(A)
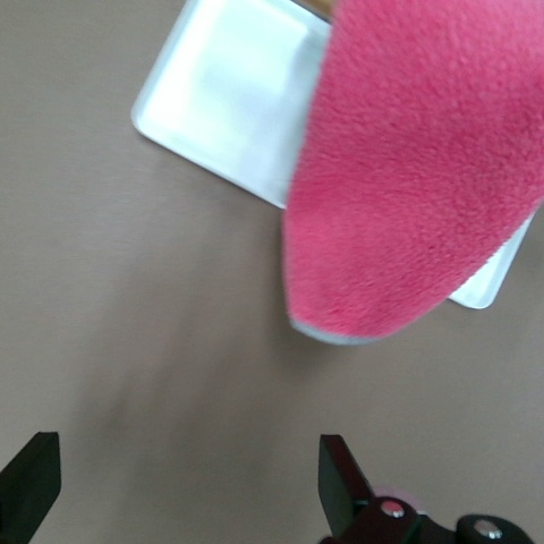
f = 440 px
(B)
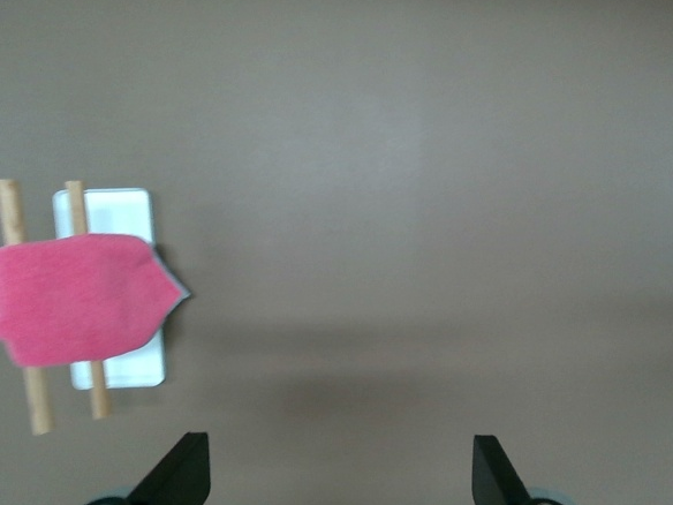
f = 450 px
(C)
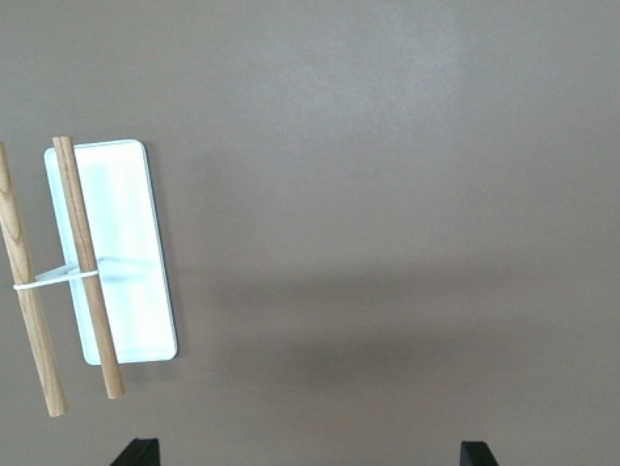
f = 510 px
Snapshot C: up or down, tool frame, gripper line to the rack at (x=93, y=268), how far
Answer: 2.9 cm up in the tool frame.
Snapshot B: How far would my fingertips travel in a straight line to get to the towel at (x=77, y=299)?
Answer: Approximately 39.3 cm.
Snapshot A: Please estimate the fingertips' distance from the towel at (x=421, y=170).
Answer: Close to 13.1 cm.
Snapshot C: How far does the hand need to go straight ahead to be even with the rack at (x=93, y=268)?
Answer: 28.8 cm forward.
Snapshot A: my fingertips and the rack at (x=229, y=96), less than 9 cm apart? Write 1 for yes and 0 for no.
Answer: 0
